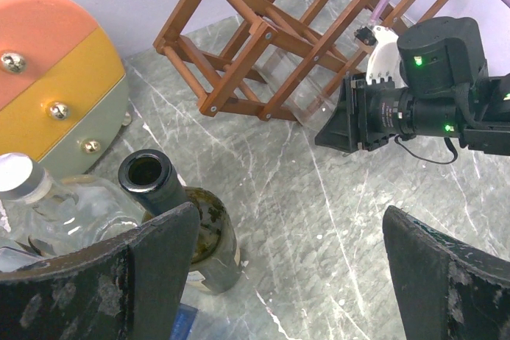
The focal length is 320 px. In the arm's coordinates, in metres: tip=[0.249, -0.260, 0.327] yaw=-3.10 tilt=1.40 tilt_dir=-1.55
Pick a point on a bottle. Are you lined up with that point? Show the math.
Bottle: pixel (146, 174)
Going straight down, the gripper lands at: (271, 299)
Offset right in the picture ≈ -0.083 m
Offset up in the picture ≈ 0.029 m
Picture right, in the arm's axes = (cos(yaw), sin(yaw)) = (cos(-3.10), sin(-3.10)) = (-0.999, -0.042)
Picture up, in the arm's axes = (-sin(yaw), cos(yaw)) = (0.042, -0.999)
Move = offset right * picture right + offset up * picture up = -0.083 * (-0.999, -0.042) + 0.029 * (0.042, -0.999) = (0.084, -0.025) m
Goal = tip + move = (0.249, -0.260) + (0.084, -0.025) = (0.333, -0.285) m
Distance to move = sqrt(0.084^2 + (-0.025)^2) = 0.088 m
Lined up (within 0.02 m)? 0.088 >= 0.02, so no
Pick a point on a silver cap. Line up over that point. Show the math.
Silver cap: pixel (18, 173)
Going straight down, the gripper lands at: (271, 299)
Offset right in the picture ≈ -0.196 m
Offset up in the picture ≈ 0.051 m
Picture right, in the arm's axes = (cos(yaw), sin(yaw)) = (cos(-3.10), sin(-3.10)) = (-0.999, -0.042)
Picture up, in the arm's axes = (-sin(yaw), cos(yaw)) = (0.042, -0.999)
Move = offset right * picture right + offset up * picture up = -0.196 * (-0.999, -0.042) + 0.051 * (0.042, -0.999) = (0.198, -0.043) m
Goal = tip + move = (0.249, -0.260) + (0.198, -0.043) = (0.447, -0.303) m
Distance to move = sqrt(0.198^2 + (-0.043)^2) = 0.203 m
Lined up to begin with (within 0.02 m)? 0.203 >= 0.02, so no
